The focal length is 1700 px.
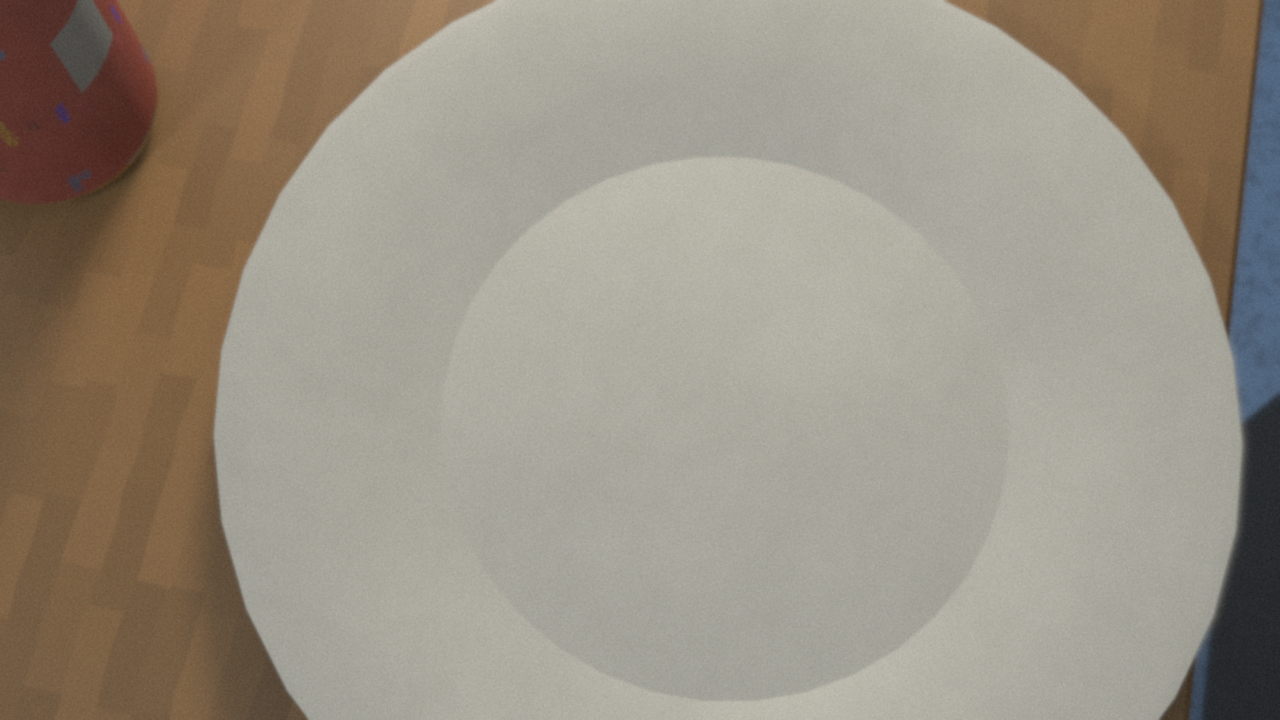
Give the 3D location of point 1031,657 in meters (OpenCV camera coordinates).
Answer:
(0.084, 0.064, 0.363)

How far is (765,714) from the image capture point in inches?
14.38

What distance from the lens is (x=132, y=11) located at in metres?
0.424

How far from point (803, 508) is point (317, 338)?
0.381 feet

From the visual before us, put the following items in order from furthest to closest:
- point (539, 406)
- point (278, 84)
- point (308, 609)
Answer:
1. point (278, 84)
2. point (539, 406)
3. point (308, 609)

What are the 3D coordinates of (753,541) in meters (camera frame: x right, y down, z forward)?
(0.025, 0.040, 0.378)

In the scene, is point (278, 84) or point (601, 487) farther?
point (278, 84)

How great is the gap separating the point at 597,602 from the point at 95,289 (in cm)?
14.1

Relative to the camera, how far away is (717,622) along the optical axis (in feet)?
1.222

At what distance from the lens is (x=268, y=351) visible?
0.379m

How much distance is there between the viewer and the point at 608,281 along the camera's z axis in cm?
39.8

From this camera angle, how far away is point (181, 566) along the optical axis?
0.380m

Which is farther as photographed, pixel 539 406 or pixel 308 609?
pixel 539 406

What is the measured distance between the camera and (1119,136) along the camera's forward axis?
1.296ft

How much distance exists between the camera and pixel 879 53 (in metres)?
0.406

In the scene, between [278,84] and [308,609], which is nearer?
[308,609]

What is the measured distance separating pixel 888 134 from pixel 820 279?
0.039 meters

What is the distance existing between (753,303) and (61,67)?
0.161 m

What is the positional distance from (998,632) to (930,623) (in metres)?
0.015

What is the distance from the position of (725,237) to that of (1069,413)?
0.292ft

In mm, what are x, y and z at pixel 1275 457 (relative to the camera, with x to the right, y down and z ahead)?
(441, 68, 1177)

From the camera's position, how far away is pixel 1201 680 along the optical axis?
1.235 metres

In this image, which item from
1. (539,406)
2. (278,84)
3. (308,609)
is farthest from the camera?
(278,84)
